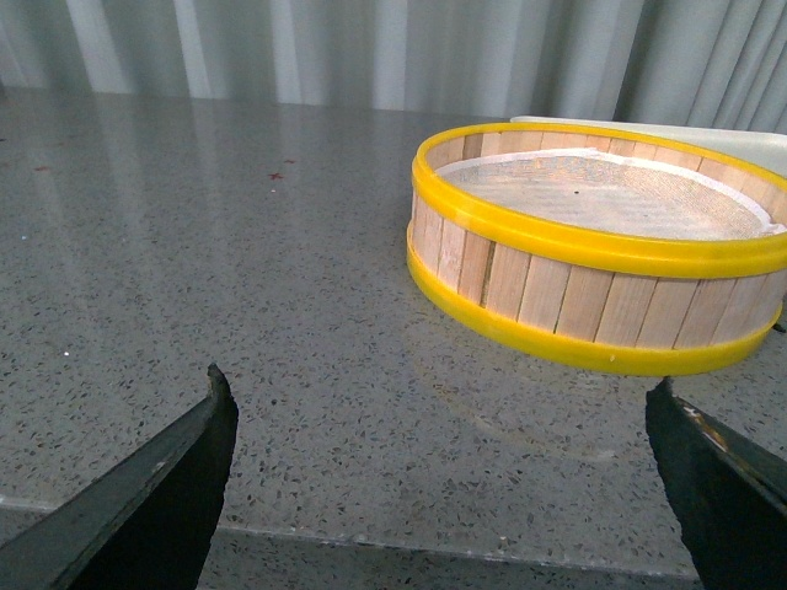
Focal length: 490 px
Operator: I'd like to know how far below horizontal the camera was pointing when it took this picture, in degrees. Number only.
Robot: 31
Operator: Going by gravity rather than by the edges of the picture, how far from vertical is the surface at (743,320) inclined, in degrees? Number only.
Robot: 1
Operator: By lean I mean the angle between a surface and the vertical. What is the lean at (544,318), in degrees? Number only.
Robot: 2
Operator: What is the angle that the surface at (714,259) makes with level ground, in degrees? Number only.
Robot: 72
